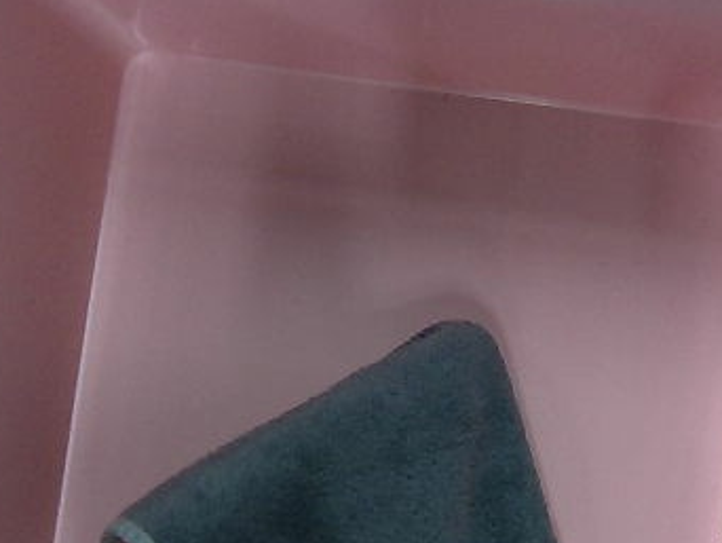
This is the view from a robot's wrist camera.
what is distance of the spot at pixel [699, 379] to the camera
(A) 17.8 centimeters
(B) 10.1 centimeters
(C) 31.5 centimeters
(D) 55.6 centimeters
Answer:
C
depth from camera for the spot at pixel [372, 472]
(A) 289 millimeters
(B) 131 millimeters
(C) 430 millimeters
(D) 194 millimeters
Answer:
A
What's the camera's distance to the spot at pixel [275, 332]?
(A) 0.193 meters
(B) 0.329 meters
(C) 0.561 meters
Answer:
B
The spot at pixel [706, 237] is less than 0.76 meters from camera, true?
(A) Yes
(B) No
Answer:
A
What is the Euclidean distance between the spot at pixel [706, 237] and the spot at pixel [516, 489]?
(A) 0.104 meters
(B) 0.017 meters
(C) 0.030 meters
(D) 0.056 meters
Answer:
A
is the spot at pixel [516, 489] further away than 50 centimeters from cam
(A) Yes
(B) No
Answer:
B
